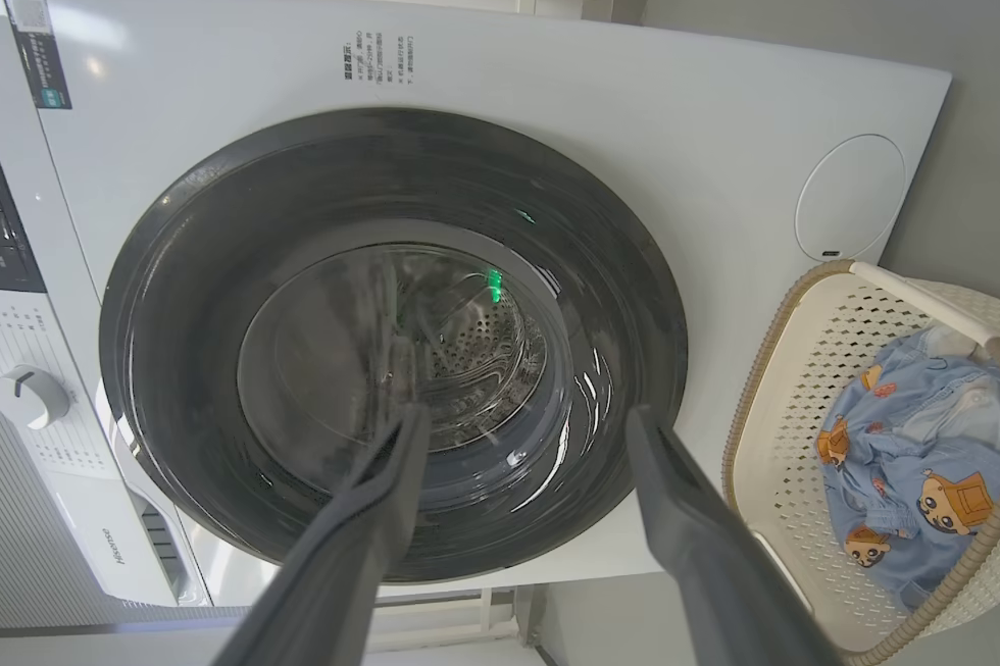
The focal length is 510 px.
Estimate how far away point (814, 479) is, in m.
0.512
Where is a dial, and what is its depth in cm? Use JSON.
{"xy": [29, 396], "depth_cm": 40.3}
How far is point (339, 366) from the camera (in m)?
0.484
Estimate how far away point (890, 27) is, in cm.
46.8
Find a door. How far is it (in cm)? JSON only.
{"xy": [165, 306], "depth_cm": 35.6}
